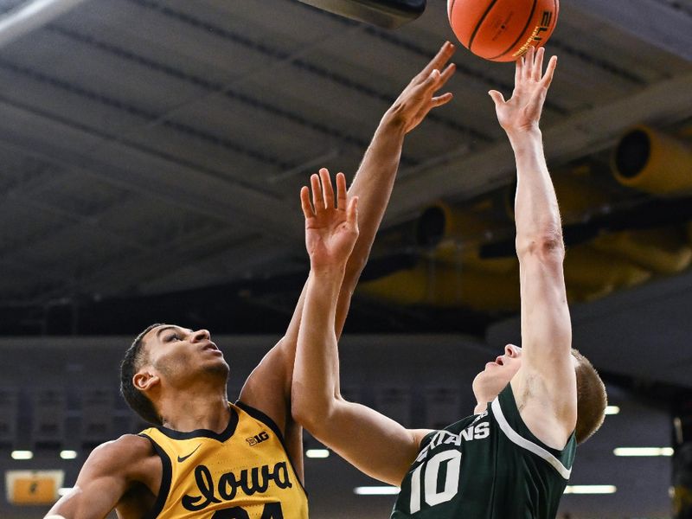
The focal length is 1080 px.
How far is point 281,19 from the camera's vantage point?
29.2 ft

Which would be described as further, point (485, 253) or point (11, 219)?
point (11, 219)

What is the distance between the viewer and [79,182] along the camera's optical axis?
1241 centimetres

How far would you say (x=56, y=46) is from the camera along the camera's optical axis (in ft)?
31.1

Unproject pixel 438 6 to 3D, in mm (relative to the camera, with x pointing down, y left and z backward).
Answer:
(-1972, -718, -8406)

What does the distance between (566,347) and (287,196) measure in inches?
369

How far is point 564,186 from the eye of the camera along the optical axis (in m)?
11.0

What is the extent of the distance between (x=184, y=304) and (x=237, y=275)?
1566mm

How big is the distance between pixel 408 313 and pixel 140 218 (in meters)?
3.83

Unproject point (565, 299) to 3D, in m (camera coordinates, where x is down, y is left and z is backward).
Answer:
(0.11, -0.62, -3.07)

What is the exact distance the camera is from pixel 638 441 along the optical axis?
572 inches

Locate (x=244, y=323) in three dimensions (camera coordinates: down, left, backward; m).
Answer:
(0.87, 1.39, -14.73)

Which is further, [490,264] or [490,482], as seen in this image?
[490,264]

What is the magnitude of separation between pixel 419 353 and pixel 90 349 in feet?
14.4

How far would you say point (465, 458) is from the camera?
3113 mm

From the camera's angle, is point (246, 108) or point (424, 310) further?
point (424, 310)

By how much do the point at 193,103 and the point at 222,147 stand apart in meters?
0.98

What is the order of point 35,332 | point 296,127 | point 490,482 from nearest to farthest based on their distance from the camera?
point 490,482 → point 296,127 → point 35,332

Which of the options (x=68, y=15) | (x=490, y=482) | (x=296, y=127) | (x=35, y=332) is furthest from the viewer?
(x=35, y=332)

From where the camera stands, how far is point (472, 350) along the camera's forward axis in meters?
14.2

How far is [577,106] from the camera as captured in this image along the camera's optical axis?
10164mm

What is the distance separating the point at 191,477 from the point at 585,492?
39.1 ft

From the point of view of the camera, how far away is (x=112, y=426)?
1416cm
